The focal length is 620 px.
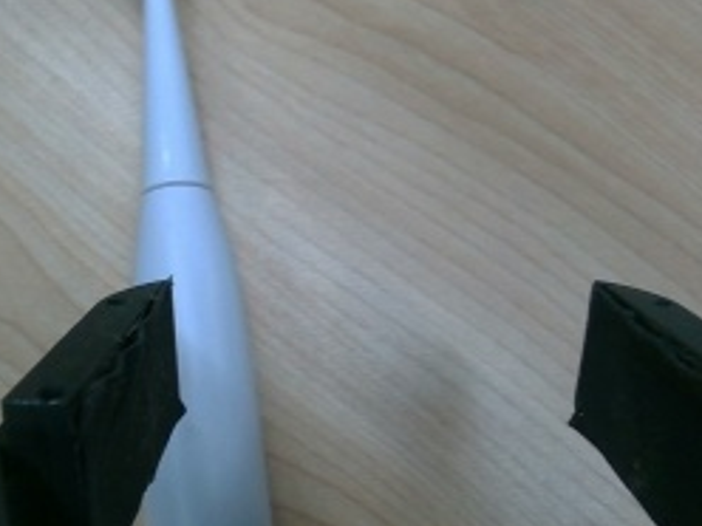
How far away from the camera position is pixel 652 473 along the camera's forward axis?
81 millimetres

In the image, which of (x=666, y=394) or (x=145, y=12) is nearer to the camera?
(x=666, y=394)

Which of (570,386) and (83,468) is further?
(570,386)

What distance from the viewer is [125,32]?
16.1 cm

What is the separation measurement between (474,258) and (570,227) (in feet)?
0.088

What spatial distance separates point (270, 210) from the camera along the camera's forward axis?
0.152m

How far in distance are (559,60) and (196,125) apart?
0.324 ft

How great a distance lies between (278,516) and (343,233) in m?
0.068

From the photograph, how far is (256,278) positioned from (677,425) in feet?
0.318

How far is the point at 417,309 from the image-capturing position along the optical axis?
14.9cm

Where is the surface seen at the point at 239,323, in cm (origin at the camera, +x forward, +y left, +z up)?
(13.9, 2.6, -1.4)

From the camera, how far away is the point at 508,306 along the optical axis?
152mm

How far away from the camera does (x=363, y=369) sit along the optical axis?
0.144 m

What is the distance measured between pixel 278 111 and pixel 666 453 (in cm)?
11.8

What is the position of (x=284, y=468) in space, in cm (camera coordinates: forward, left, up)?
(13.7, 1.5, -4.6)

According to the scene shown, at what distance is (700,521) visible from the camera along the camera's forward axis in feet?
0.237

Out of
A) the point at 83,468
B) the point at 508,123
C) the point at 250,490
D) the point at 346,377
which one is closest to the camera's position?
the point at 83,468

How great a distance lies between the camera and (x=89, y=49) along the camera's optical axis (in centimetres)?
15.9

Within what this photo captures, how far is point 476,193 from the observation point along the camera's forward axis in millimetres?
159

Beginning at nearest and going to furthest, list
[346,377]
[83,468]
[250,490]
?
[83,468] < [250,490] < [346,377]

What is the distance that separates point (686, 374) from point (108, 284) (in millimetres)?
120

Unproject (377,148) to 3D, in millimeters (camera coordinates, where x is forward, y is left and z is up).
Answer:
(159, -7, 29)

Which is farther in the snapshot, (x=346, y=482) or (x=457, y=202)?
(x=457, y=202)
